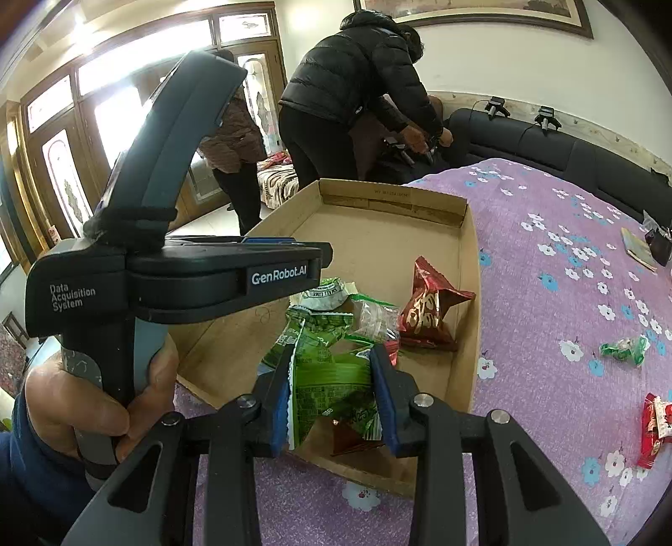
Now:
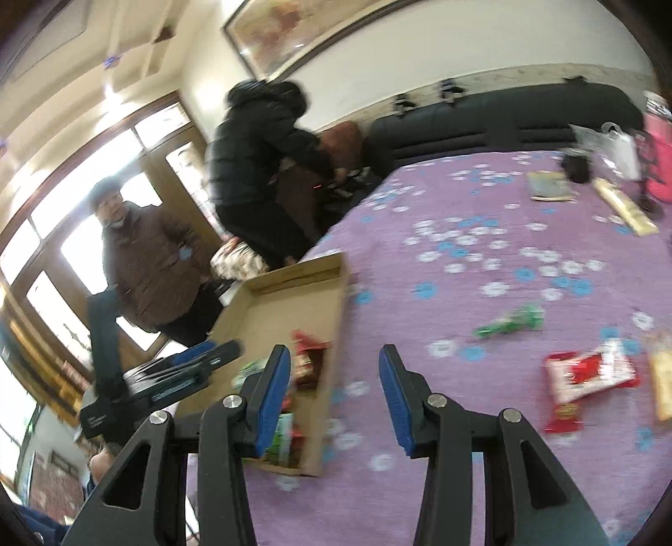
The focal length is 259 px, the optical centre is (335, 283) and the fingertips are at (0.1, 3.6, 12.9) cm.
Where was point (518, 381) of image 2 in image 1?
[624, 410]
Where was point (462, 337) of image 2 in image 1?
[586, 345]
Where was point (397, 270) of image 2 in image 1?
[516, 247]
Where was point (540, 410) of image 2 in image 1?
[635, 443]
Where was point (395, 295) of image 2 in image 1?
[517, 271]
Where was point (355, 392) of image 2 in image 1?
[482, 371]
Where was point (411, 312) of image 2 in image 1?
[536, 296]
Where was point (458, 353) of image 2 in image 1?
[585, 361]
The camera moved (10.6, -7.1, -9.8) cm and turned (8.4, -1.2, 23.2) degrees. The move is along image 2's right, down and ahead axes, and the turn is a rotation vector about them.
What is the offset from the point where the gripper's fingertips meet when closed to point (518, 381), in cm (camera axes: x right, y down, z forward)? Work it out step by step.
In image 1: (624, 410)
Lens distortion: too large to triangulate
Depth by eye ~ 16.6 cm
Right of the camera ~ 15.4 cm
Down from the camera ~ 8.3 cm
Offset = (right, down, depth) - fingertips = (15.4, 8.3, 16.6) - (0.1, 3.6, 12.9) = (15.3, 4.7, 3.7) cm
Is that point where the fingertips would close? no
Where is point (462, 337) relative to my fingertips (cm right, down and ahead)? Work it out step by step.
In image 1: (586, 345)
Lens distortion: too large to triangulate
Depth by eye ~ 23.0 cm
Right of the camera ~ 12.6 cm
Down from the camera ~ 5.3 cm
Offset = (right, down, depth) - fingertips = (12.6, 5.3, 23.0) - (0.1, 3.6, 12.9) = (12.5, 1.7, 10.1) cm
Is that point where the fingertips would close? no
